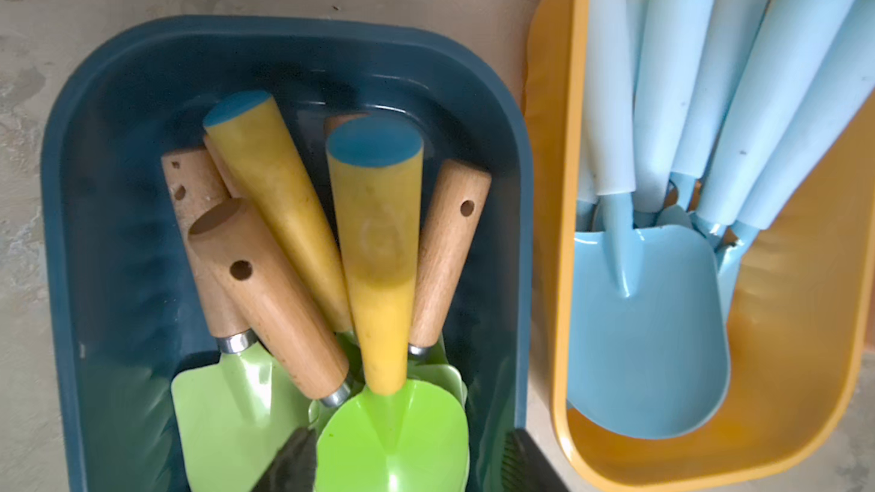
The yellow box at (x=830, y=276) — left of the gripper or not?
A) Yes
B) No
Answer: B)
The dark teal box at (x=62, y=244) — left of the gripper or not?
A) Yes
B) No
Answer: A)
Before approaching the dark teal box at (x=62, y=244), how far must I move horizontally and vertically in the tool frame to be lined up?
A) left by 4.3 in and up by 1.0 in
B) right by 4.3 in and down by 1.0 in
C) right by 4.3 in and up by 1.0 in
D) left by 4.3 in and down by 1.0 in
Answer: A)
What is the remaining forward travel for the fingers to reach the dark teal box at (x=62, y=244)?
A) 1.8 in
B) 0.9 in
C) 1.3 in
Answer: A)
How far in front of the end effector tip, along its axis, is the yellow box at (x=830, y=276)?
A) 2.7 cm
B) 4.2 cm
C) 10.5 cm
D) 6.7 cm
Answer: C)
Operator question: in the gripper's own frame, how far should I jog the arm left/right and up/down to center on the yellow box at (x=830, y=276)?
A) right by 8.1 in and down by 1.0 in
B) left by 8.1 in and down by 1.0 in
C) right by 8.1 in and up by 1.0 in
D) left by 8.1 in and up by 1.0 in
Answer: A)
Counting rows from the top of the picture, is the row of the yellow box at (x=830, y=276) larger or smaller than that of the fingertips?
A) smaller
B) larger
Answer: A)
